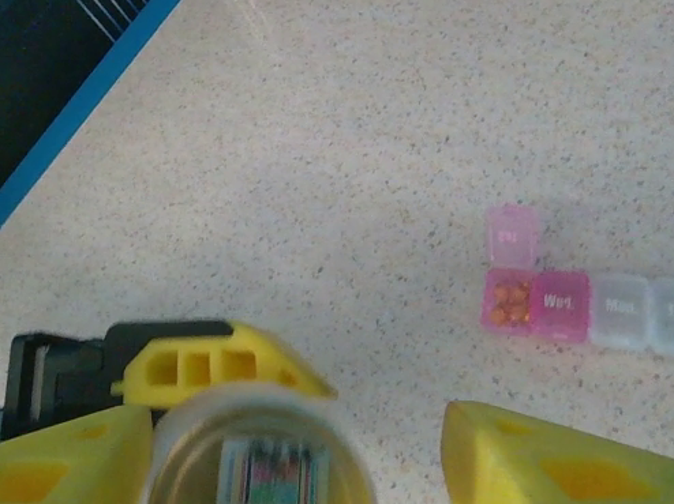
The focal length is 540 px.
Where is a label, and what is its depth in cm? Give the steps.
Location: (272, 485)
Opposite edges: (217, 495), (326, 495)
Span in the image = 326 − 217 = 109 px
Physical span ≈ 2.3 cm
Depth = focal length × physical span / span in the image = 540 × 2.3 / 109 = 11.4 cm
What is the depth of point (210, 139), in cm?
53.0
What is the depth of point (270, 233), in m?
0.440
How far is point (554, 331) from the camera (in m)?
0.296
